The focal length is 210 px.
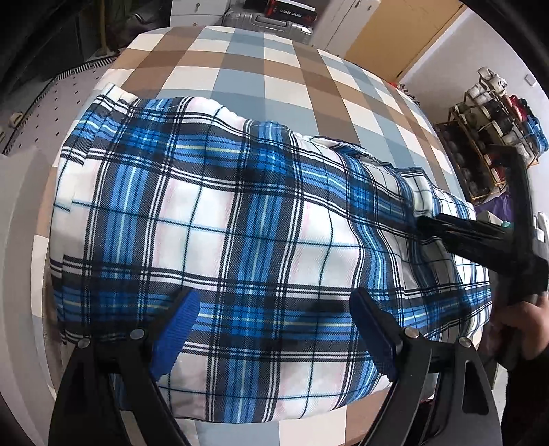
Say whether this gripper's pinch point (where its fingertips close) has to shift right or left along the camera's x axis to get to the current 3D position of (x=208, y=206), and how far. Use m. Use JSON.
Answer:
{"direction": "left", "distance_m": 0.037}

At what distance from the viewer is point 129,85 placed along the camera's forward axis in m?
0.170

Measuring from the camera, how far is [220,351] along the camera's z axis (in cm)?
10.2

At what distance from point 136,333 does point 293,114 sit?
24.7 centimetres

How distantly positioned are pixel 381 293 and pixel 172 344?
0.140 meters

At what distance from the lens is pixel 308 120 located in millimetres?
223

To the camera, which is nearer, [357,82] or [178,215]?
[178,215]

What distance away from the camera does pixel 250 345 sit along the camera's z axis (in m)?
0.108

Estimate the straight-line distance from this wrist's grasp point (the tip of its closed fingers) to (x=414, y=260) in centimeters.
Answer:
14.4

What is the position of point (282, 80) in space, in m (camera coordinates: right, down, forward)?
(0.012, -0.217, 0.245)

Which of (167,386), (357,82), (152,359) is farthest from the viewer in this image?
(357,82)

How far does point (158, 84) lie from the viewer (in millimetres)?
181

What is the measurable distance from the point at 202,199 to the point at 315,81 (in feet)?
0.962

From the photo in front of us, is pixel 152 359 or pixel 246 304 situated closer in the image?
pixel 152 359

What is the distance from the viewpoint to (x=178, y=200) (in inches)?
4.37

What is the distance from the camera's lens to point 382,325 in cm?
7.5

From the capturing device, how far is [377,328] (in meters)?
0.076

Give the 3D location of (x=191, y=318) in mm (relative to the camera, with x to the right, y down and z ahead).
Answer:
(-40, 42, 94)

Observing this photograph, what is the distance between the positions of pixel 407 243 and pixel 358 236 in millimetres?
74

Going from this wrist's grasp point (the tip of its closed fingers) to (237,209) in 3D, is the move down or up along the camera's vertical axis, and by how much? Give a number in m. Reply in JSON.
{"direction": "up", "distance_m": 0.049}

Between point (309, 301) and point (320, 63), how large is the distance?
0.424 meters

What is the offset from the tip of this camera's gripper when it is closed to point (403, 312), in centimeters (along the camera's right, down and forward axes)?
(10.8, 3.0, 1.5)

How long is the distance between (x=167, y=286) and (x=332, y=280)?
98mm

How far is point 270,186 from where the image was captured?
0.413 ft

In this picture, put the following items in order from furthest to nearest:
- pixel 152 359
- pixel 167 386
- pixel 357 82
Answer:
pixel 357 82, pixel 167 386, pixel 152 359

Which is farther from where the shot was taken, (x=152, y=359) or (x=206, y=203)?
(x=206, y=203)

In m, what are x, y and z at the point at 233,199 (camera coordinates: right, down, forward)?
(-0.024, -0.021, 0.123)
